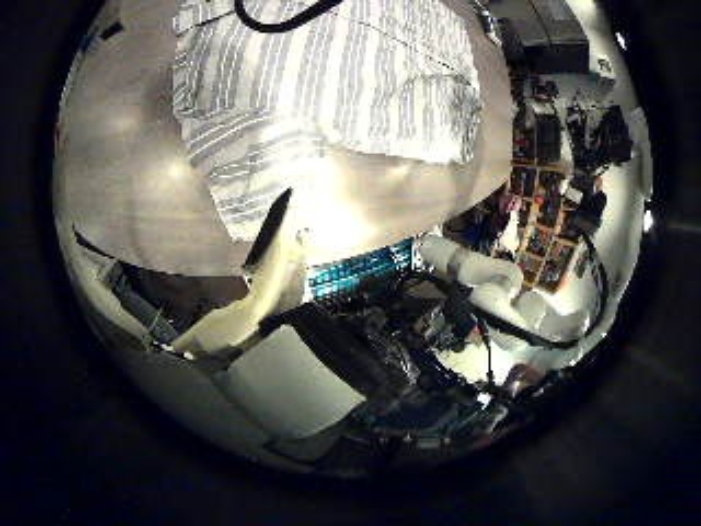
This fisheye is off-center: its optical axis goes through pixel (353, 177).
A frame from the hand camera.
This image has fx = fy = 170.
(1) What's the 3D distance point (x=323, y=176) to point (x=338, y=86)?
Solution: It comes to 5.3 in.
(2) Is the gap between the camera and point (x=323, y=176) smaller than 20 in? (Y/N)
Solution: Y
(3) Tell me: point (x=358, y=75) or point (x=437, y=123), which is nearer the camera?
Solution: Closer: point (x=358, y=75)
